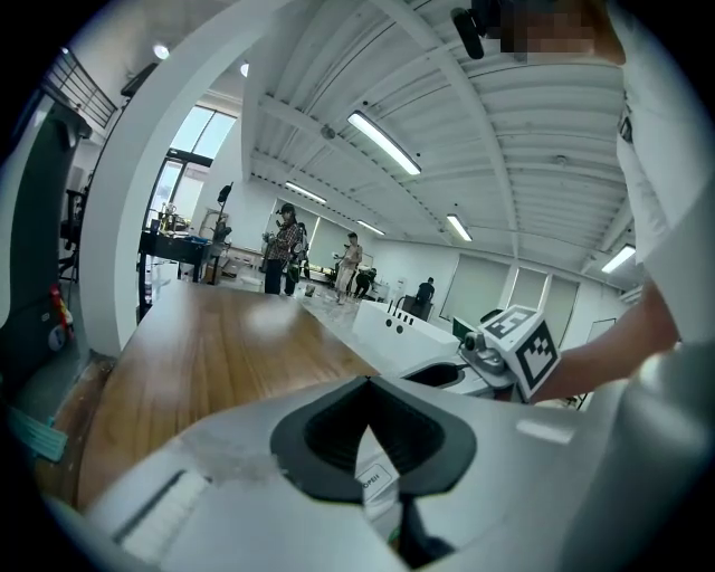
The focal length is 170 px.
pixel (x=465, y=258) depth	168 in.
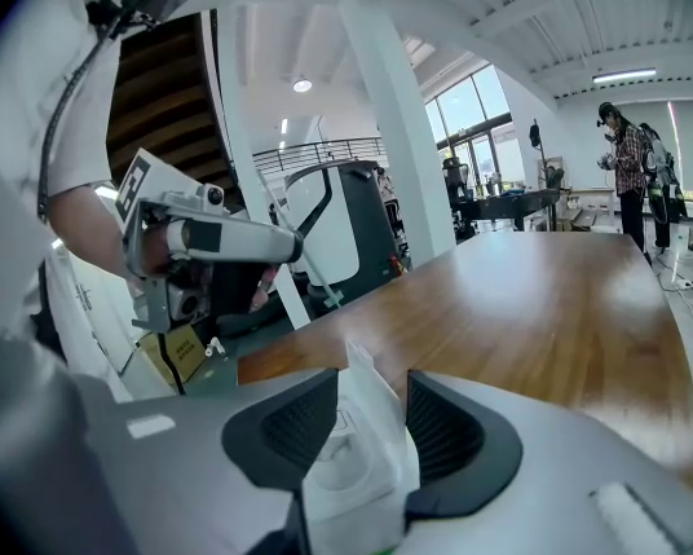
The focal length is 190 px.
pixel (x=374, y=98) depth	36 in.
